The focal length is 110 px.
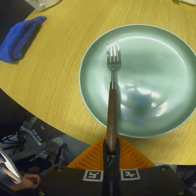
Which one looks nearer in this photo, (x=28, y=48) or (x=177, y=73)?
(x=177, y=73)

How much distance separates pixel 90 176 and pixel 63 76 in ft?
0.69

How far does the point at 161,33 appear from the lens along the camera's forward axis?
0.15 metres

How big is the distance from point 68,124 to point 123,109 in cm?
11.3

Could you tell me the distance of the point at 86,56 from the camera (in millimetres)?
181

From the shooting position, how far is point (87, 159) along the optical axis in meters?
0.09

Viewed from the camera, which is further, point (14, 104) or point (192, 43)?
point (14, 104)

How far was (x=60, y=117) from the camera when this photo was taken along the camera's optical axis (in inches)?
8.78

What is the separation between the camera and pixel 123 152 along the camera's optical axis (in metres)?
0.10

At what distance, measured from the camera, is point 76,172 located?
0.224 ft

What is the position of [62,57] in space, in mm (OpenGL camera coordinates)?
(-82, 103, -236)

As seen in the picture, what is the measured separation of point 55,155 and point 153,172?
55.32 inches

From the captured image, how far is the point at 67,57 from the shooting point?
23.1 cm

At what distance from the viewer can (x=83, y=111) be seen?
20.6cm

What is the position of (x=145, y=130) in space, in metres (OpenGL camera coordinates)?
(0.073, -0.059, -0.159)

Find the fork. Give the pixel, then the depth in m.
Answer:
[112,105], 0.152 m

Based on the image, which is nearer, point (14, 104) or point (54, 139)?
point (14, 104)

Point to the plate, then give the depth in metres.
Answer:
(179, 56), 0.151 metres

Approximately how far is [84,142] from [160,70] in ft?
0.67
